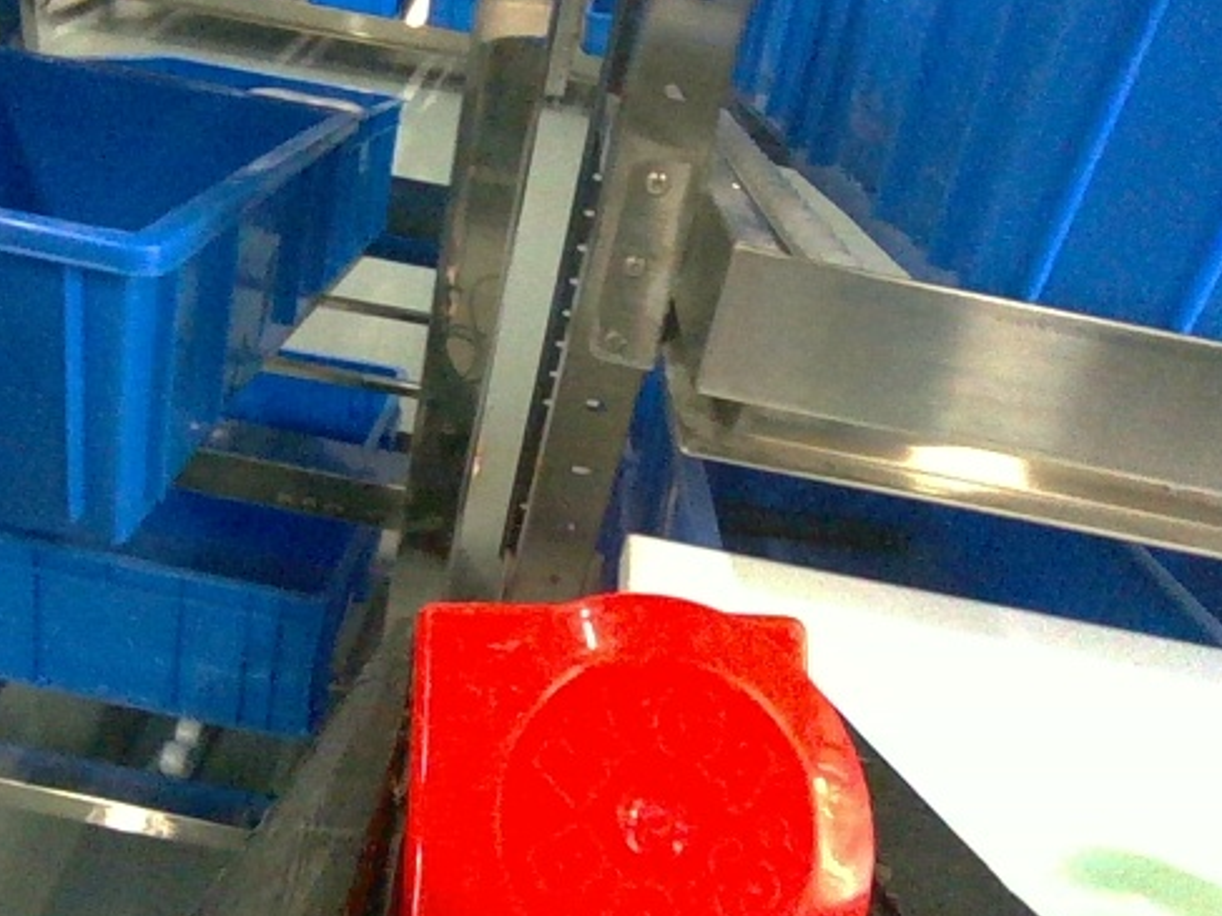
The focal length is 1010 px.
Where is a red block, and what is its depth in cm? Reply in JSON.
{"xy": [643, 826], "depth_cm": 6.4}
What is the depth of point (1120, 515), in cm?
46.7
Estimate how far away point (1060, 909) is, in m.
0.391
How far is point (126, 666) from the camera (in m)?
0.960
